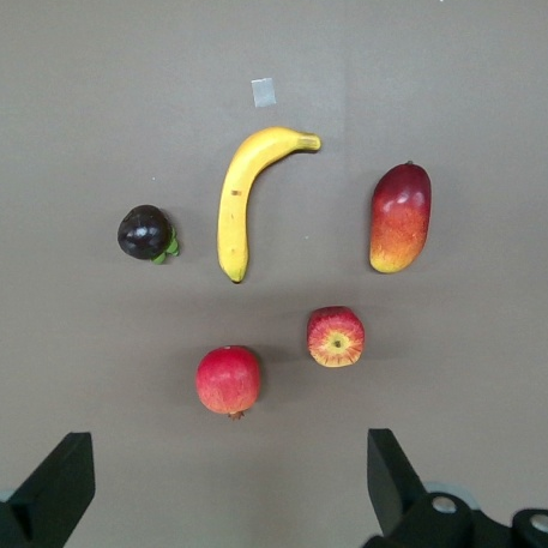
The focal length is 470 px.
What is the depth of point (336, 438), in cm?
59.6
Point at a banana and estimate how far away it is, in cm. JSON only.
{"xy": [274, 143], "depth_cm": 50.4}
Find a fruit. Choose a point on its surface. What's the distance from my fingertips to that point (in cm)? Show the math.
Where the fingertips would meet: pixel (233, 441), depth: about 16.4 cm
Fruit: pixel (401, 199), depth: about 48.3 cm
Forward = object depth - fingertip depth = 48.3 - 16.4 = 31.9 cm
Right of the fingertips: about 15.4 cm
Down from the fingertips: about -13.1 cm
Straight-line distance = sqrt(forward^2 + right^2 + down^2) = sqrt(31.9^2 + 15.4^2 + (-13.1)^2) = 37.8 cm
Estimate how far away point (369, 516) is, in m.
0.61
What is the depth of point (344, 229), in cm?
54.8
